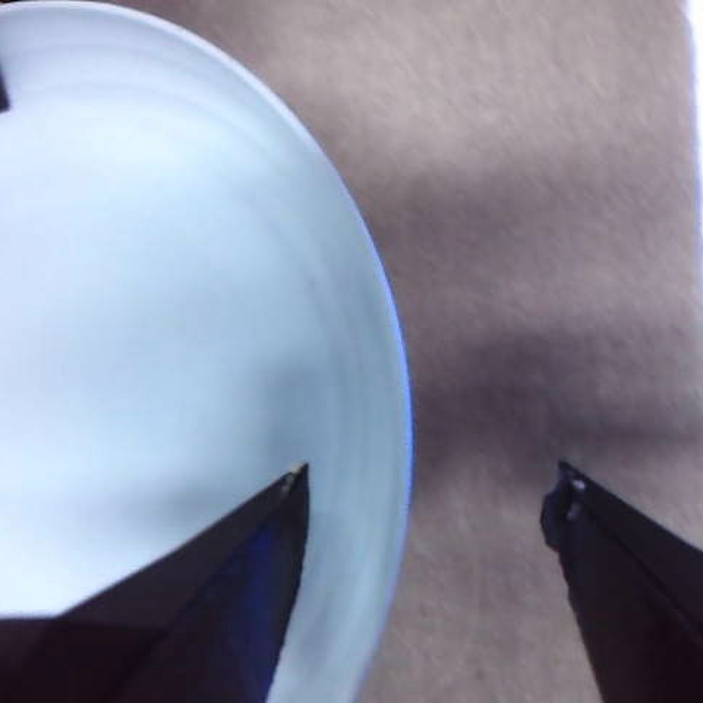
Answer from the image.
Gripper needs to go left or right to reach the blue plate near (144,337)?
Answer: Left!
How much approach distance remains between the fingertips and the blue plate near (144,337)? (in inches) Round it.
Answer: Still 3 in.
